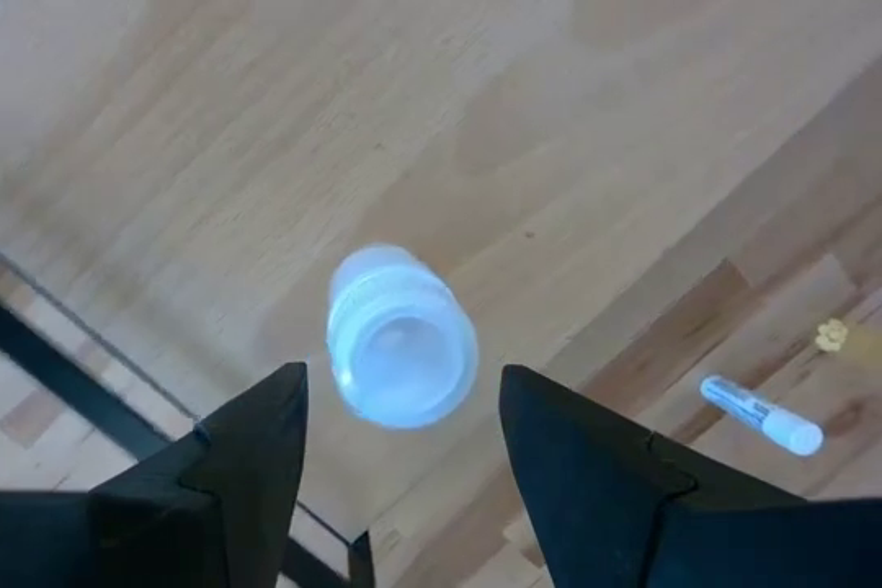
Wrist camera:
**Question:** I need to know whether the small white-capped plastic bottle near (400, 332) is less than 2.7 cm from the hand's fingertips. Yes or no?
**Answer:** yes

